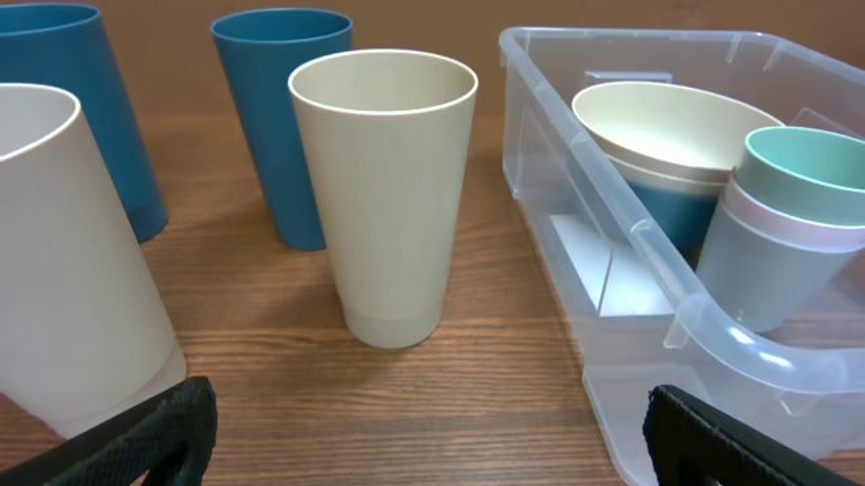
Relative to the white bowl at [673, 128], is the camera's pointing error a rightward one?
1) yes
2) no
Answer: 2)
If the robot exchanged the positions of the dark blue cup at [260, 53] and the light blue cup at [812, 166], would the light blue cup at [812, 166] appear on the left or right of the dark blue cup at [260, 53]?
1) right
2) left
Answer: 2)
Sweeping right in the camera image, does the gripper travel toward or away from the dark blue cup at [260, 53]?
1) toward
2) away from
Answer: 2)
